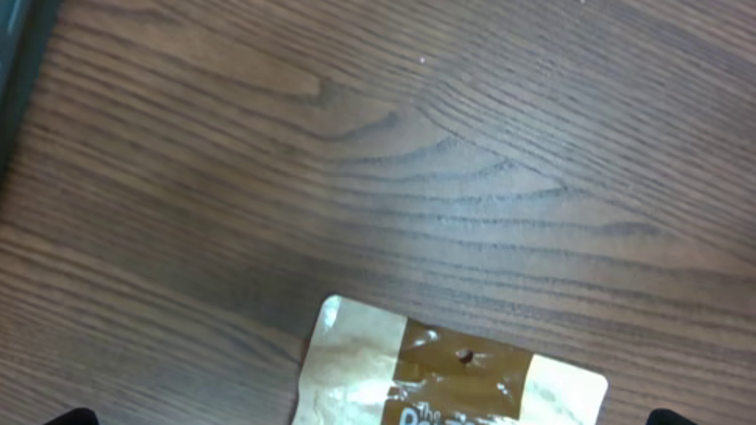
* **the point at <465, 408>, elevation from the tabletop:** 16 millimeters.
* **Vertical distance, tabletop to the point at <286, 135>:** 0 millimeters.
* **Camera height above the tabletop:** 251 millimeters.
